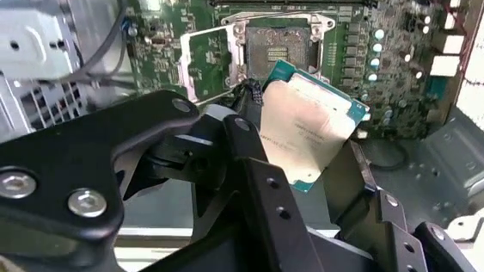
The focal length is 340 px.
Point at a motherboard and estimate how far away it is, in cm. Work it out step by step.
Location: (352, 15)
Edges: (128, 43), (433, 43)
Span in pixels = 433 - 128 = 305 px
True span ~ 28.8 cm
Depth = focal length * true span / span in pixels = 340 * 28.8 / 305 = 32.1 cm
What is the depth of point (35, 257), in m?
0.060
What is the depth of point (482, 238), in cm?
24.3
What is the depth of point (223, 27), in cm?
31.0
